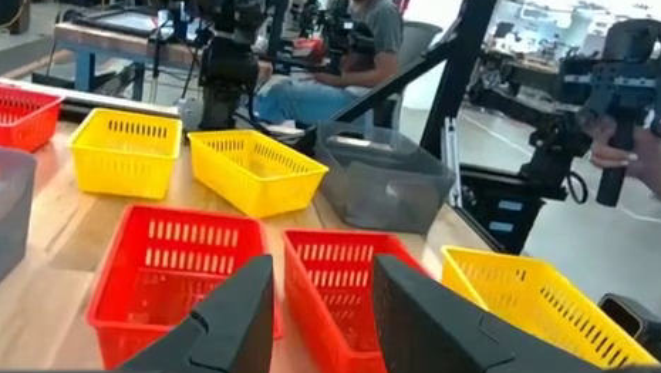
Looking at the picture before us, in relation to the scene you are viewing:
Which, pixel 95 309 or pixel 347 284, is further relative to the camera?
pixel 347 284

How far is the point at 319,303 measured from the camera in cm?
31.1

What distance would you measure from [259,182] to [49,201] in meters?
0.219

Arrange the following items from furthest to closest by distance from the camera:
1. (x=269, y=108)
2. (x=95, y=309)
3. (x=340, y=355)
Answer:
(x=269, y=108) > (x=340, y=355) > (x=95, y=309)

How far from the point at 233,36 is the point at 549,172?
0.624 metres

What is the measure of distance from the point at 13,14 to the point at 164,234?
4.605m

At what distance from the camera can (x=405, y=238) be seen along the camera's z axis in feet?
1.921

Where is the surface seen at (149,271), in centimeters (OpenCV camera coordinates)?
(-15.4, 7.2, 37.7)

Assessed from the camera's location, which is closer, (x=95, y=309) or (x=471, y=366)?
(x=471, y=366)

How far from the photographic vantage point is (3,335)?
283 millimetres

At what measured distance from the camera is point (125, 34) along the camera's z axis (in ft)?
5.028

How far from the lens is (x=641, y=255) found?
3.367 metres

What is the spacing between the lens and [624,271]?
3072 millimetres

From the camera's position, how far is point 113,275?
29.4 centimetres

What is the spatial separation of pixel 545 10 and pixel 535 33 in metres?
0.174

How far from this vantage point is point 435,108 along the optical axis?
83.5cm

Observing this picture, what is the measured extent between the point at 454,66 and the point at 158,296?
25.16 inches

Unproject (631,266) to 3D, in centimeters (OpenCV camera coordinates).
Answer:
(194.0, 52.3, 314.5)

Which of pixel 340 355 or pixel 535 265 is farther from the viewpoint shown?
pixel 535 265

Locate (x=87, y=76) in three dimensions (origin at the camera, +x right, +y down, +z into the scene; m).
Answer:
(-0.883, -0.401, 1.596)

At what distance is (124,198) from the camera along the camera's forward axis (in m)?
0.490

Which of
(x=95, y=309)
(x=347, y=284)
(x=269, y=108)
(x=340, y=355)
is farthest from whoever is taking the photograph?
(x=269, y=108)

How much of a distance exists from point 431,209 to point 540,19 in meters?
3.764
